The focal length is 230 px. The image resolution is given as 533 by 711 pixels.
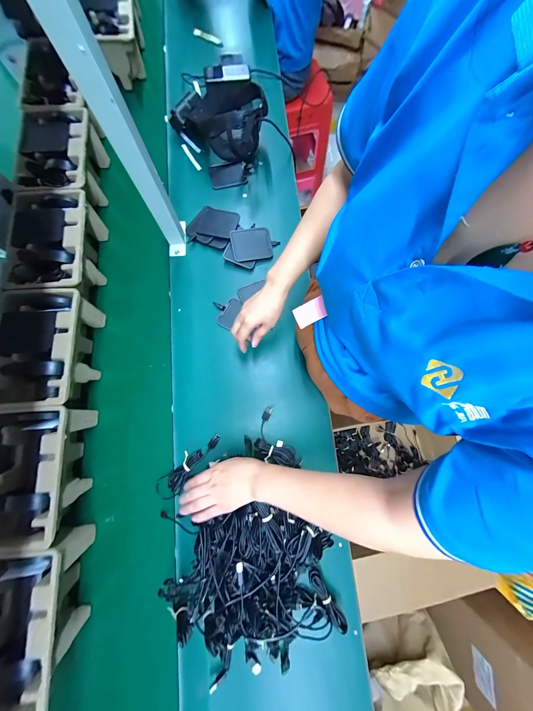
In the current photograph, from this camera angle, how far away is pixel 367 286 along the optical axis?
209mm

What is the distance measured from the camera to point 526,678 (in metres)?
0.75

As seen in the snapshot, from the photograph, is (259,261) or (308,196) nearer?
(259,261)

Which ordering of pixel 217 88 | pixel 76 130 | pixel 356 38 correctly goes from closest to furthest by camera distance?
pixel 76 130 → pixel 217 88 → pixel 356 38

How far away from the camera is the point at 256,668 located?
16.54 inches

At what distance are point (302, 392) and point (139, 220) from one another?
2.266ft

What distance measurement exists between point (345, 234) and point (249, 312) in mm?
209

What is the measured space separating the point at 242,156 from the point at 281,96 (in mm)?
286

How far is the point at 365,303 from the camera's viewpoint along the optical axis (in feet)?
0.71

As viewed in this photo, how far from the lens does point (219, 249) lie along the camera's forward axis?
0.59m

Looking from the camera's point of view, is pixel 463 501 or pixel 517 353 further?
pixel 463 501

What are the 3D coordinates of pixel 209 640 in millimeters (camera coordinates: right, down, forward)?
(-85, 428, 347)

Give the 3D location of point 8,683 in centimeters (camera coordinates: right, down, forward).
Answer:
(-39.5, 50.1, 35.3)

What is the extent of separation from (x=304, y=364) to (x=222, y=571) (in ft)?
1.36

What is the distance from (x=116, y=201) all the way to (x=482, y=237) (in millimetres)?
818

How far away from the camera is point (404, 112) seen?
0.17 meters

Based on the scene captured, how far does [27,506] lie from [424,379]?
60.9 centimetres

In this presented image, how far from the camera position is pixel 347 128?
0.897ft

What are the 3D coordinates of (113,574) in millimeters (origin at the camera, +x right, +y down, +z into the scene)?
(-321, 457, 484)

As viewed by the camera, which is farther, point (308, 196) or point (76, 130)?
point (308, 196)

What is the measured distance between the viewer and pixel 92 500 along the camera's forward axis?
1.576ft

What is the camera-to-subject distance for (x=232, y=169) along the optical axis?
0.65m

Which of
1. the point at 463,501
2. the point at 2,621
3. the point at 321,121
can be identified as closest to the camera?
the point at 463,501
